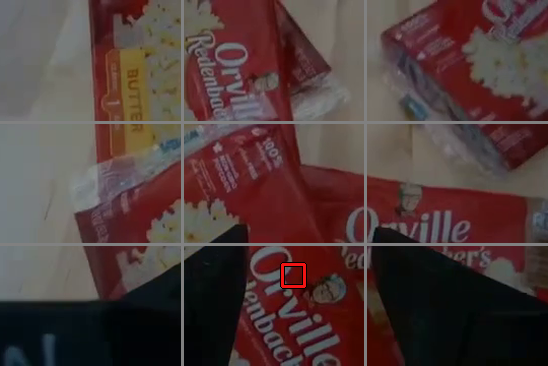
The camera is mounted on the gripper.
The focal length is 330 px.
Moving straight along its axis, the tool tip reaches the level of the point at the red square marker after 0.7 inches.
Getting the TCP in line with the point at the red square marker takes 0.3 inches left and 1.0 inches down.
